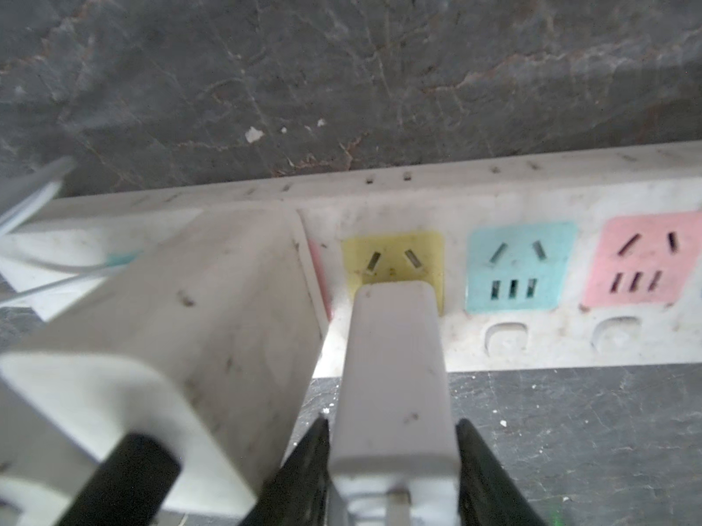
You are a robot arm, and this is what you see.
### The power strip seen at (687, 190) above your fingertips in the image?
yes

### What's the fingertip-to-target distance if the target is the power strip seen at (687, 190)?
about 4.4 inches

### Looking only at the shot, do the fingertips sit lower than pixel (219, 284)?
yes

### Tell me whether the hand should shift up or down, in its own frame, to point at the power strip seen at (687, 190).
up

